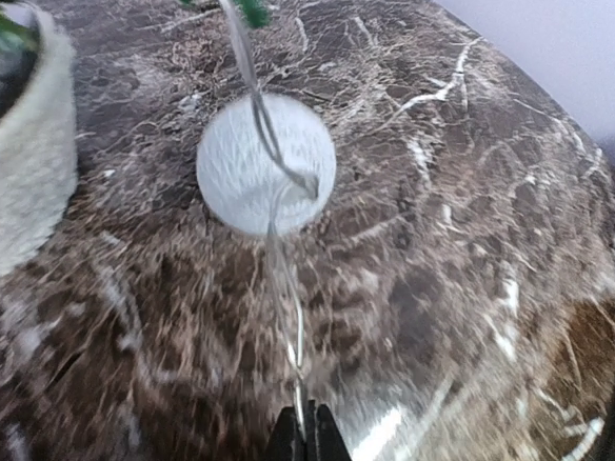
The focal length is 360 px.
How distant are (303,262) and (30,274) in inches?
4.38

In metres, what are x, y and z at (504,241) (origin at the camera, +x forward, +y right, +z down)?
(0.179, 0.109, 0.006)

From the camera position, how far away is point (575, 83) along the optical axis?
0.32 m

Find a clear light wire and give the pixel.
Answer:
[298, 397]

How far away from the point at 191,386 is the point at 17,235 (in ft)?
0.26

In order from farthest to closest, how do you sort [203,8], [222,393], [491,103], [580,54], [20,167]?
[580,54] > [491,103] > [203,8] > [222,393] > [20,167]

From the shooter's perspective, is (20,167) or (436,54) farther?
(436,54)

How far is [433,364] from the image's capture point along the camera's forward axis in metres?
0.14

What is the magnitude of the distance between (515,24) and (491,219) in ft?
1.02

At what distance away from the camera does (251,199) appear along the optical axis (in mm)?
120

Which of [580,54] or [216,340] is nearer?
[216,340]

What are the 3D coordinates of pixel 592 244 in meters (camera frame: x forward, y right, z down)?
(0.205, 0.206, 0.010)

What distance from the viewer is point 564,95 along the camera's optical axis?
13.31 inches

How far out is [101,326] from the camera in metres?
0.11

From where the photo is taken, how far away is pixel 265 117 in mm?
120

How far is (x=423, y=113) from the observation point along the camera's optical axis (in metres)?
0.21

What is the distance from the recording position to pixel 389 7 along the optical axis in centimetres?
27.2

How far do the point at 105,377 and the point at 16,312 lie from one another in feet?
0.15

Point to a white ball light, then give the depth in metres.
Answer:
(266, 164), 0.120 metres
